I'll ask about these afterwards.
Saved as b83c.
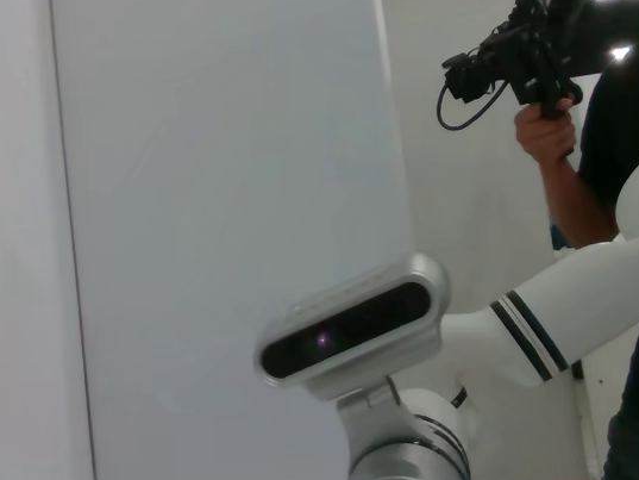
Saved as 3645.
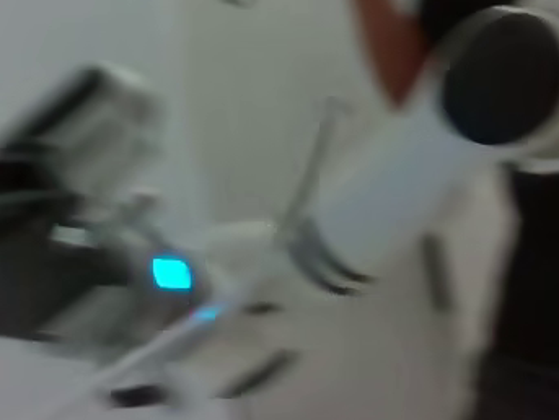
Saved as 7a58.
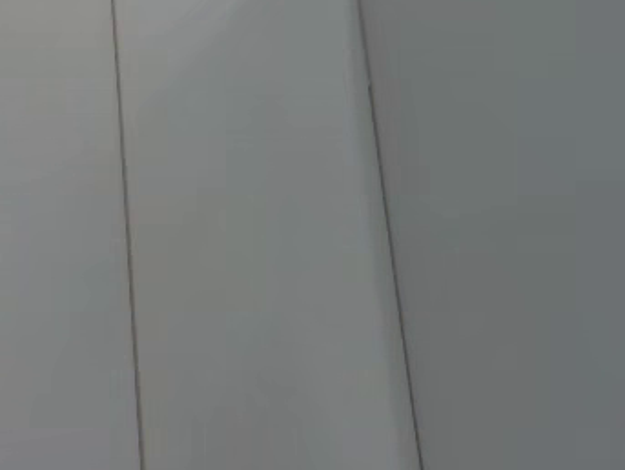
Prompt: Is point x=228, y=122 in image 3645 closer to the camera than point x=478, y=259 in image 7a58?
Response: No.

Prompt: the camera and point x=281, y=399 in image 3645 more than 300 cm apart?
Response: No.

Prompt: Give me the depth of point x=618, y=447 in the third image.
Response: ~91.2 cm.

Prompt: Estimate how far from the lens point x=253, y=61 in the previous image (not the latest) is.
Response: ~177.7 cm.

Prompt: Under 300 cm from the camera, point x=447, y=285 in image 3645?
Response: Yes.

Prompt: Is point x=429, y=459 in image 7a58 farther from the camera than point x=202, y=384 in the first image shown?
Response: Yes.

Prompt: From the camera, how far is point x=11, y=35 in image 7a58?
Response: ~65.2 cm.

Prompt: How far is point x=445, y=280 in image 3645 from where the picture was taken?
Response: ~180.2 cm.

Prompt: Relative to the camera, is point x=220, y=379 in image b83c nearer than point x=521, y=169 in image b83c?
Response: Yes.

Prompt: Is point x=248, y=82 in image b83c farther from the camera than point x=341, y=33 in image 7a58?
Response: No.

